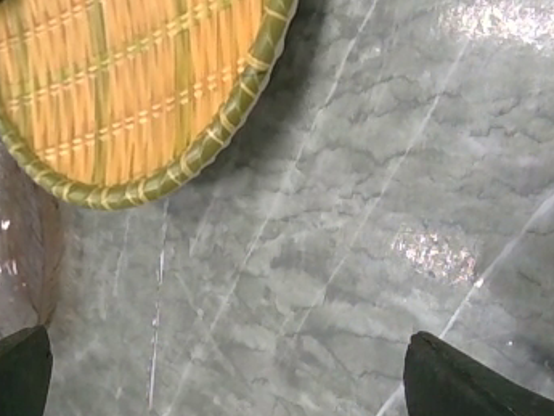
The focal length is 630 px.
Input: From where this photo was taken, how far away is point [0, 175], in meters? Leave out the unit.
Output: 0.432
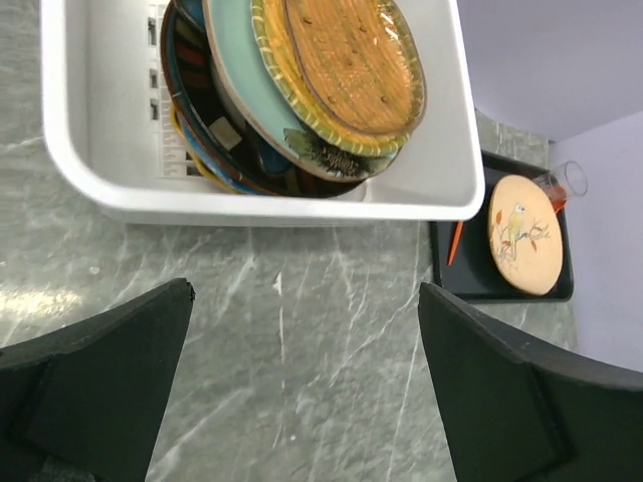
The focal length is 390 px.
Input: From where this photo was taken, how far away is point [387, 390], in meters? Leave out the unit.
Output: 0.483
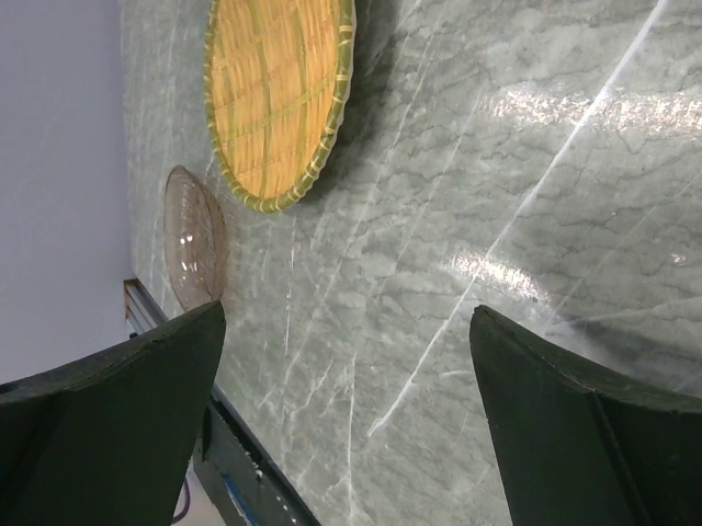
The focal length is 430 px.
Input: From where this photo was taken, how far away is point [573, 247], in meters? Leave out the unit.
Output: 0.149
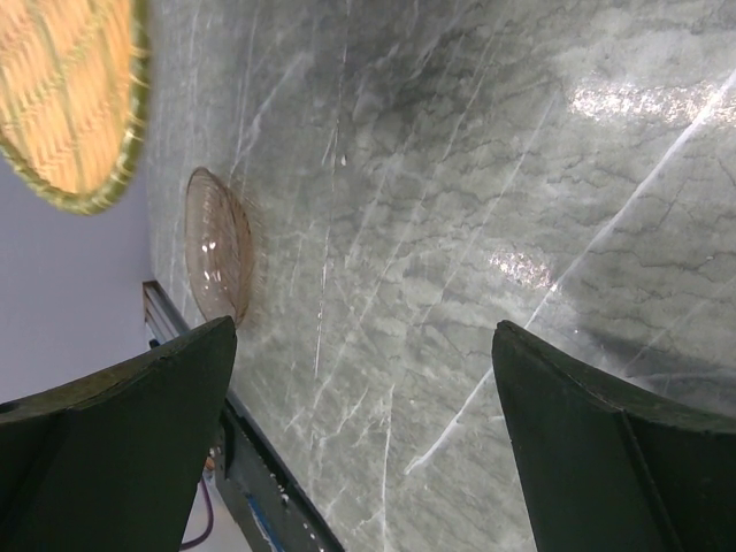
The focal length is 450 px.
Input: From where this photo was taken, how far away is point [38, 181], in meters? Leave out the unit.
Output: 0.208
